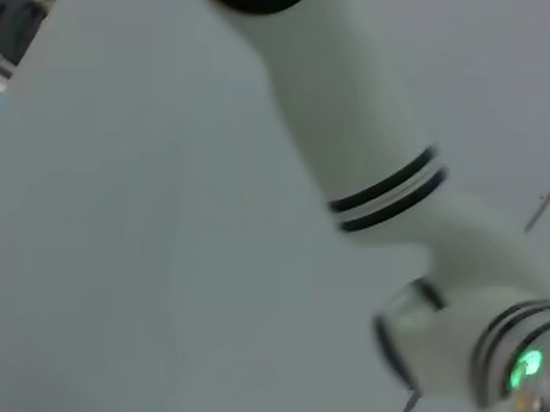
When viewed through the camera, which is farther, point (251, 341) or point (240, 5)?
point (251, 341)

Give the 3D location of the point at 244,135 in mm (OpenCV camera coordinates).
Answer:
(-23, -53, 775)

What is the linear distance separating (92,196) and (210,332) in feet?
0.449

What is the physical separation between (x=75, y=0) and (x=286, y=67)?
360 mm

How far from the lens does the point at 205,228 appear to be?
777 millimetres

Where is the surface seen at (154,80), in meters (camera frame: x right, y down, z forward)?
(-0.091, -0.093, 0.777)

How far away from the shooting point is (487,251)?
1.695ft

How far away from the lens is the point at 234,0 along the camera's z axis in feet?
1.453

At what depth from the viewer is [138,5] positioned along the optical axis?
77.7cm

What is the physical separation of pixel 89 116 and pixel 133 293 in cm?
13.8

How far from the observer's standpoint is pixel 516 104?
769 mm

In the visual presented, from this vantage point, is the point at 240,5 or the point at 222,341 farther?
the point at 222,341

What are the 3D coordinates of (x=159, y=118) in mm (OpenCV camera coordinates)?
(-87, -66, 777)

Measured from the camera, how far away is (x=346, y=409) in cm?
77.7

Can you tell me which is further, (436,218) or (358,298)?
(358,298)

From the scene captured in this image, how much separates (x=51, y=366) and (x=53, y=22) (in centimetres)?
26.1

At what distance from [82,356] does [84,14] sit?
10.17 inches

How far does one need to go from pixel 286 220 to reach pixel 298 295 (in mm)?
57

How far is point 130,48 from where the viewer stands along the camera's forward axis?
77.7 centimetres

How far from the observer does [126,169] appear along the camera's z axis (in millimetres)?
778

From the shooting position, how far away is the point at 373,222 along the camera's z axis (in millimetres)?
502
